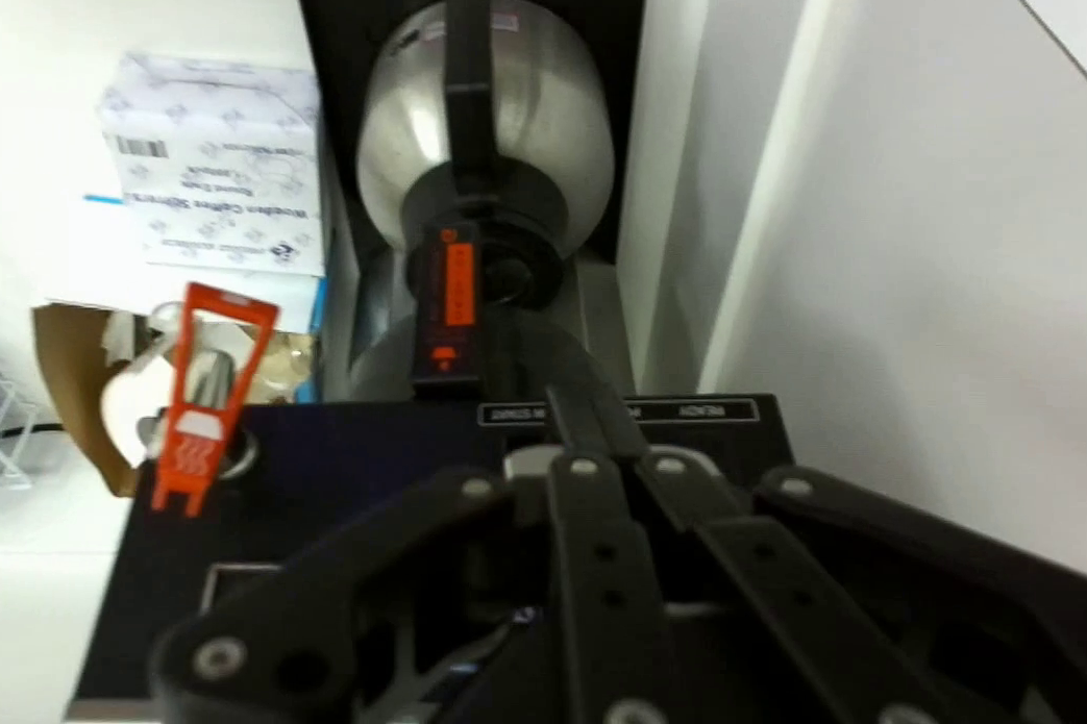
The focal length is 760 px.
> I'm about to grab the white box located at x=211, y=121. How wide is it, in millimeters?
140 mm
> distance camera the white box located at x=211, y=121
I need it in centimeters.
50.6 cm
